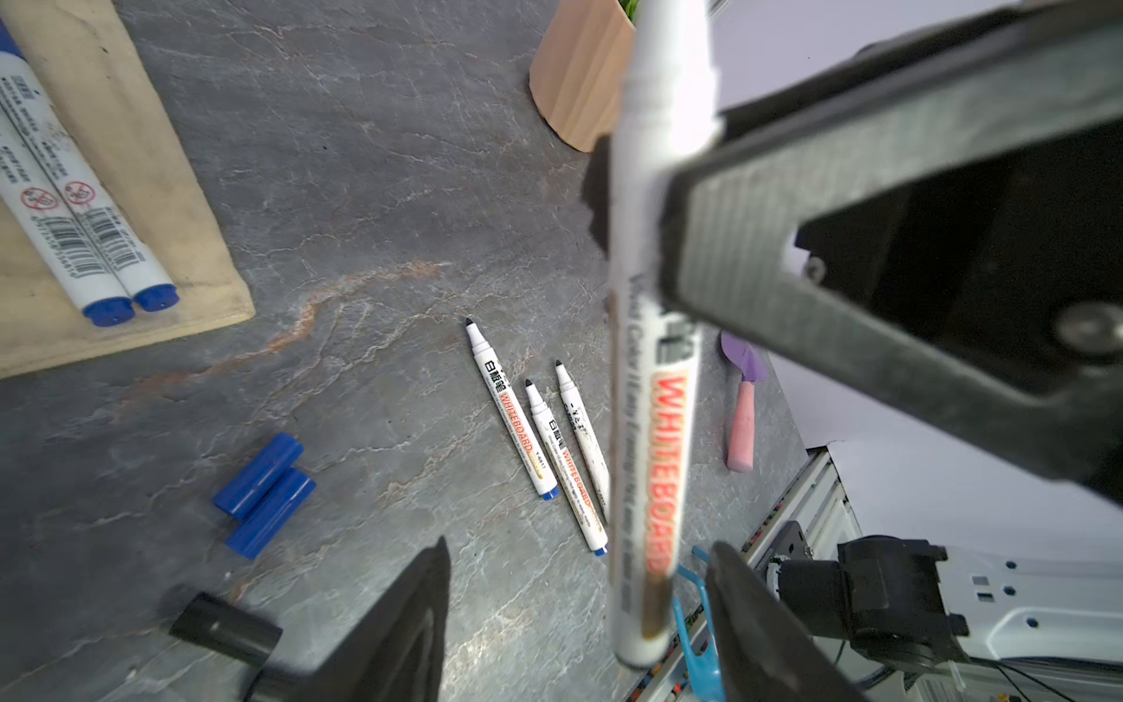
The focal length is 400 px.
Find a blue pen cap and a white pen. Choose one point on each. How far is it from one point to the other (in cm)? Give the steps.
Blue pen cap: pixel (247, 488), depth ≈ 16.5 cm
White pen: pixel (500, 388), depth ≈ 26.0 cm
Difference across the image ≈ 9.5 cm
Depth difference = 26.0 - 16.5 = 9.5 cm
Straight-line distance = √(difference across the image² + depth difference²) = √(9.5² + 9.5²) = 13.4 cm
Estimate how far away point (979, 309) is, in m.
0.065
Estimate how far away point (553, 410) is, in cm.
29.9
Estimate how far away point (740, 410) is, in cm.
45.0
